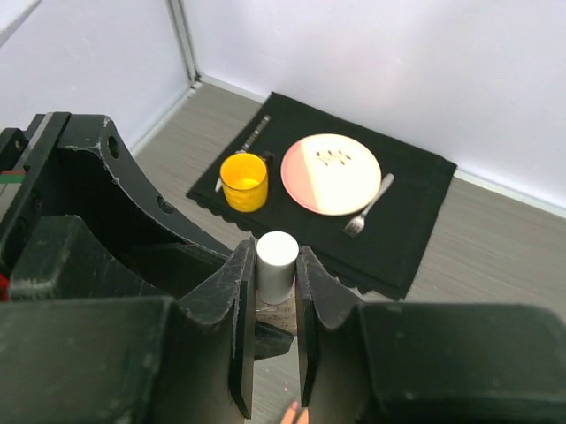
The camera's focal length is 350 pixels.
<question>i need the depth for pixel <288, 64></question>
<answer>76.9 cm</answer>
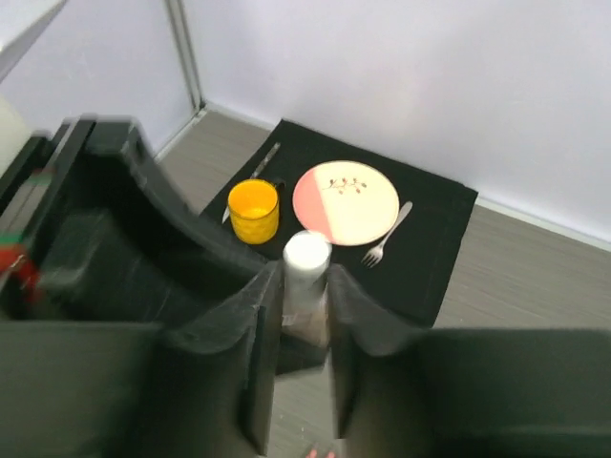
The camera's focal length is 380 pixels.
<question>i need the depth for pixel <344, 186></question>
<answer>76.2 cm</answer>
